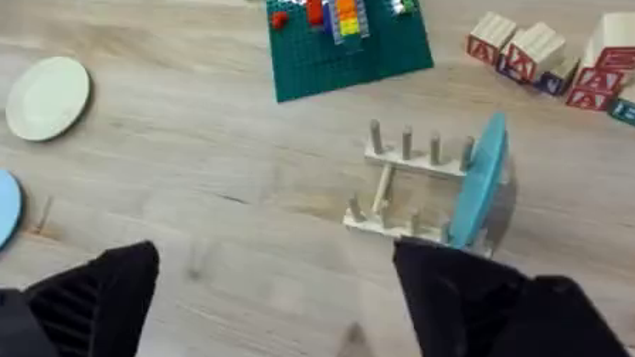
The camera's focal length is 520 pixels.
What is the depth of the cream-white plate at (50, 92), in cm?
62.4
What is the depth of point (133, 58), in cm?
61.8
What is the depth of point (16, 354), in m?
0.124
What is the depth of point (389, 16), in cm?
53.7
